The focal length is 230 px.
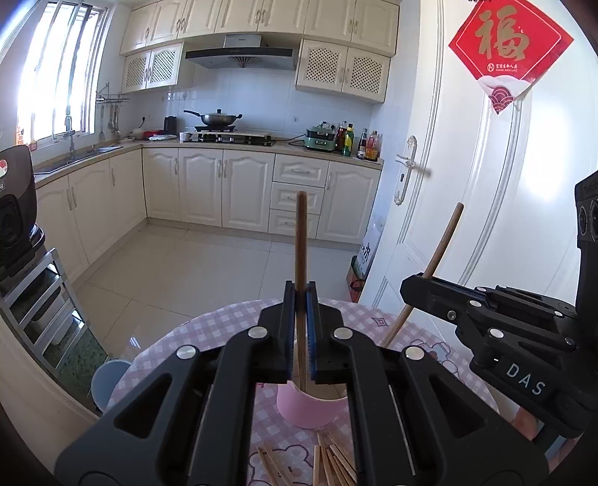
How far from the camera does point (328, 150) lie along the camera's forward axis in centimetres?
173.3

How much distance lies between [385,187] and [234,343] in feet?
5.500

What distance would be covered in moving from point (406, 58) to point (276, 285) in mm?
1838

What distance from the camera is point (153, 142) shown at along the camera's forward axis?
1.563 metres

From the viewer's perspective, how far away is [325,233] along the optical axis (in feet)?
6.244

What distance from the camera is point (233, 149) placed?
1.598 m

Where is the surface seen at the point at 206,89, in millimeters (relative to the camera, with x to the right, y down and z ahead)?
(-926, -1374, 1816)

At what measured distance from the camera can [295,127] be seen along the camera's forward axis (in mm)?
2006

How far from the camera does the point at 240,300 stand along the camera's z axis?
128.2 centimetres

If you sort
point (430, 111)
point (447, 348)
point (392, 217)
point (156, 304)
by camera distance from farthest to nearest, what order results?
point (156, 304)
point (392, 217)
point (430, 111)
point (447, 348)

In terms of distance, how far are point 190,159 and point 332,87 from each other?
1.272 m

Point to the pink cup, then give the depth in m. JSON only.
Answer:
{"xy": [310, 411], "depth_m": 0.165}

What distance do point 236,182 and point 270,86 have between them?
991 mm

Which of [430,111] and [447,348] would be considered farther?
[430,111]

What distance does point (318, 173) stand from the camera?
1.674 meters

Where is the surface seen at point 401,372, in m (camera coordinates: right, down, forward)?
(0.033, 0.046, 0.060)

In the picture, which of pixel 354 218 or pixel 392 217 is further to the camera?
pixel 354 218

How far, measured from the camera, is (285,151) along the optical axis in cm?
160.9
